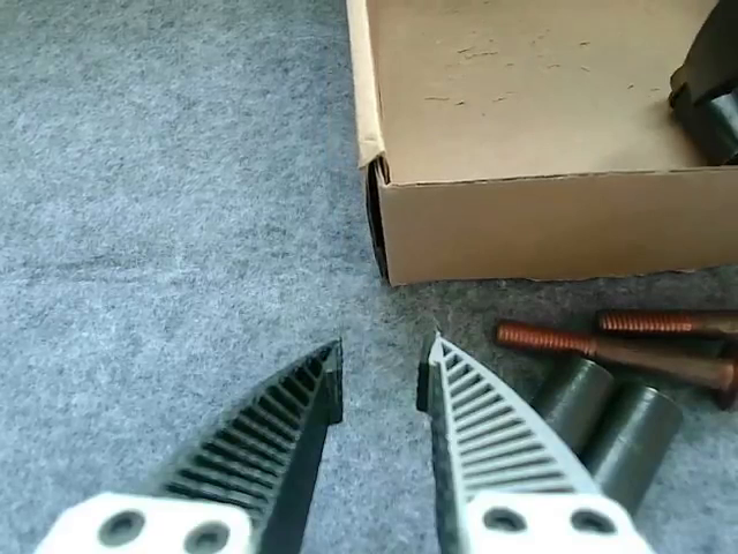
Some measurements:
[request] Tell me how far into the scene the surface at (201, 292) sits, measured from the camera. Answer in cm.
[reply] 17.9
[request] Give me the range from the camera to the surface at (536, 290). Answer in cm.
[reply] 16.6
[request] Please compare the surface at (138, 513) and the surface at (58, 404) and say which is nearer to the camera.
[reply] surface at (138, 513)
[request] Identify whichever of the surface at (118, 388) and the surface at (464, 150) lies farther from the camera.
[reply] surface at (464, 150)
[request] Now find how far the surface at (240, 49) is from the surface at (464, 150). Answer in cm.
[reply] 11.6
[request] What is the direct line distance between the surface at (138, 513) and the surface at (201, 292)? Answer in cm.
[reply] 11.2
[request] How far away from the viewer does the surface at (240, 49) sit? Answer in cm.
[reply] 23.5
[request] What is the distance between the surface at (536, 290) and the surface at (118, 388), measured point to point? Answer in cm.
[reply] 13.7
